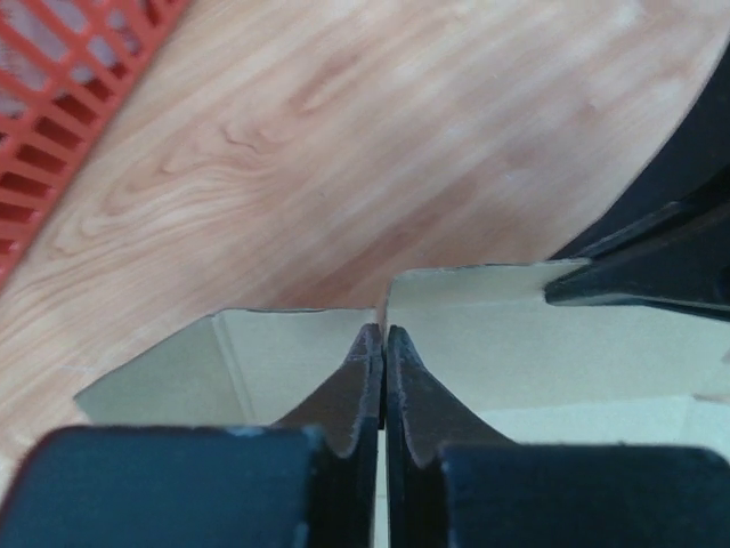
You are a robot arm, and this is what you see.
Nearer to the end effector: the cardboard at column 574, row 376 or the red basket at column 19, row 69?
=> The cardboard.
